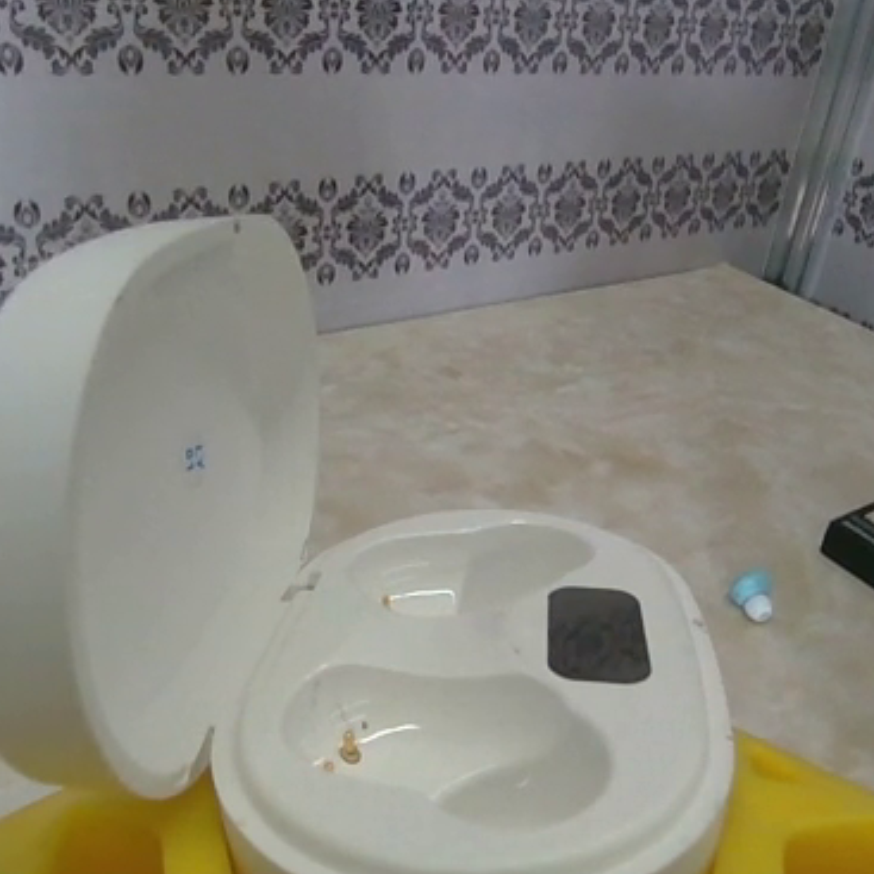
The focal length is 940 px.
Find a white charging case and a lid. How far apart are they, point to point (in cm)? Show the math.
White charging case: pixel (470, 732), depth ≈ 7.2 cm
Lid: pixel (136, 494), depth ≈ 7.5 cm
Gap across the image ≈ 3.2 cm
Depth gap = 7.5 - 7.2 = 0.3 cm
Total distance = sqrt(gap across the image^2 + depth gap^2) = sqrt(3.2^2 + 0.3^2) = 3.2 cm
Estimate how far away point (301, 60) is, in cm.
54.3
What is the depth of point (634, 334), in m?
0.69
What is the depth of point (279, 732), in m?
0.07
